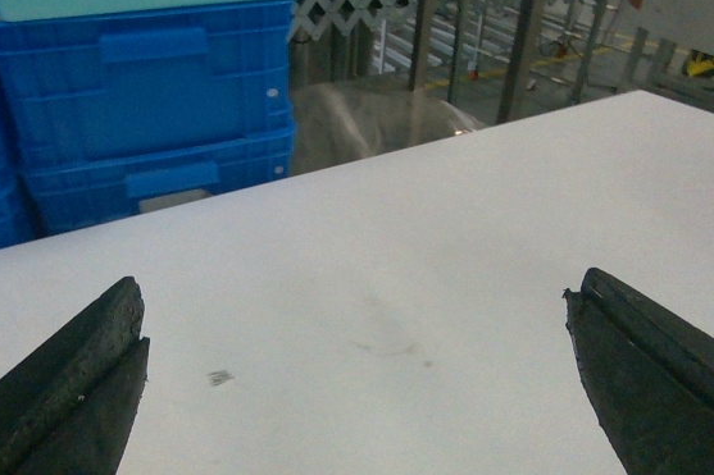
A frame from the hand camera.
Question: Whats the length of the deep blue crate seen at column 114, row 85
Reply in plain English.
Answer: close to 11.7 in

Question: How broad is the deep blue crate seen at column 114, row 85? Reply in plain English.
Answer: Best guess: 6.1 in.

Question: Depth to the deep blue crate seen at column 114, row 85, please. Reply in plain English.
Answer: That's 21.1 in.

